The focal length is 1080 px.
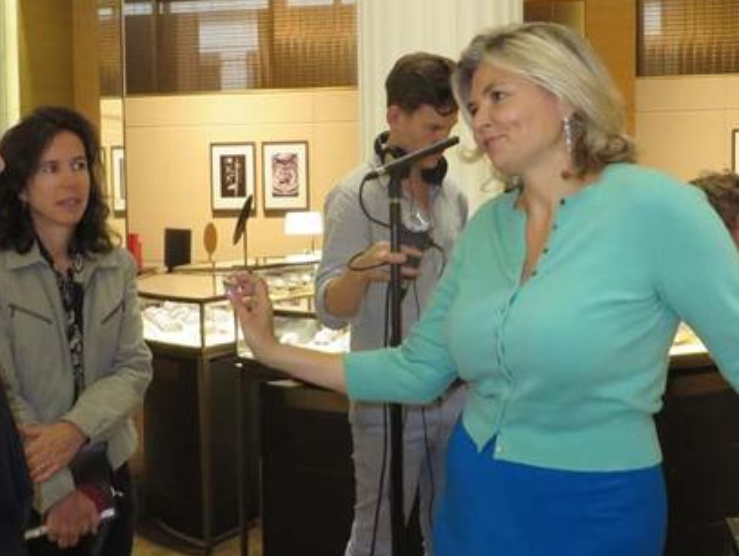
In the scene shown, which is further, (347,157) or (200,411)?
(347,157)

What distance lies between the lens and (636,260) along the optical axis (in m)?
1.77

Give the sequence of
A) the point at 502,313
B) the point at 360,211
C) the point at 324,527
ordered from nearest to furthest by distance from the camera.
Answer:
the point at 502,313, the point at 360,211, the point at 324,527

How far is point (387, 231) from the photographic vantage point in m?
2.95

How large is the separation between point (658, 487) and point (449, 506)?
1.18 ft

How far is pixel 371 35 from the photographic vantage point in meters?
3.91

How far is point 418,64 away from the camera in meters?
2.69

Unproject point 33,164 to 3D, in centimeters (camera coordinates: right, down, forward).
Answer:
(-74, -25, 235)

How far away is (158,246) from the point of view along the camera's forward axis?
12.1m

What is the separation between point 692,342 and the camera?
4.28m

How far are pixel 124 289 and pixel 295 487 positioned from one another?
1.82m

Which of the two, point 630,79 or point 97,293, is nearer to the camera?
point 97,293

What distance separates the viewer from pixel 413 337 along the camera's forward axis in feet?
6.98

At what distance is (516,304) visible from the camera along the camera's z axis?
1.82 metres

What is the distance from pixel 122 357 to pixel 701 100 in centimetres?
963

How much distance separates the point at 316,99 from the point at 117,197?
2624 mm

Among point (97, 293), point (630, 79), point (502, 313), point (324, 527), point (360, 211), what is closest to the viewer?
point (502, 313)

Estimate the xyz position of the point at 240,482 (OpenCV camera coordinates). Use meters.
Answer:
(-0.54, 0.85, 4.53)

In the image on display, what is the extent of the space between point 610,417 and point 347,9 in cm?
1034

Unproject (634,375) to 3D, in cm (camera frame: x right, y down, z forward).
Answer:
(43, 16, 179)

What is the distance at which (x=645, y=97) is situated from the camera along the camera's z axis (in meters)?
11.1

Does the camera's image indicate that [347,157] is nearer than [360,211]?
No

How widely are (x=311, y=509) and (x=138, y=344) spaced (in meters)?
1.76
